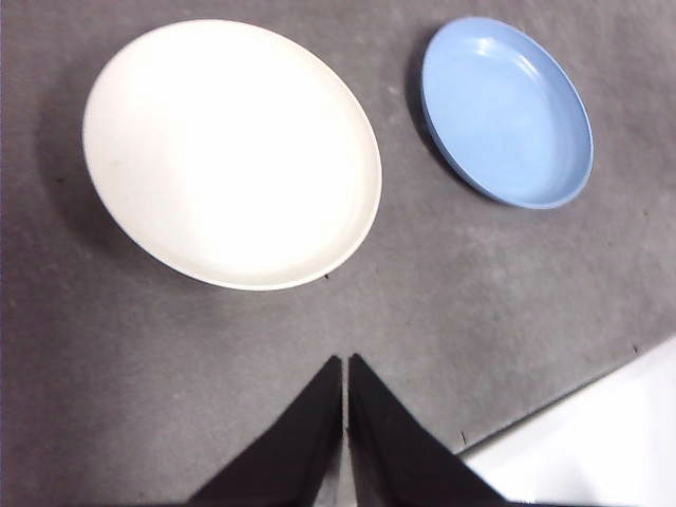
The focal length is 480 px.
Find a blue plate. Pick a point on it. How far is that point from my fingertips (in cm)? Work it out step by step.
Where the fingertips would meet: at (349, 369), depth ≈ 12.3 cm
Blue plate: at (507, 111), depth ≈ 48.5 cm
Ahead = object depth - fingertip depth = 48.5 - 12.3 = 36.2 cm
Right of the fingertips ≈ 16.2 cm
Down from the fingertips ≈ -17.4 cm
Total distance = sqrt(ahead^2 + right^2 + down^2) = sqrt(36.2^2 + 16.2^2 + (-17.4)^2) = 43.3 cm
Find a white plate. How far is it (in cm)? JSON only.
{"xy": [233, 151], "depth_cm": 34.7}
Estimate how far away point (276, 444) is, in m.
0.08
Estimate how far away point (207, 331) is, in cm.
30.9
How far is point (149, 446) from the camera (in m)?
0.28
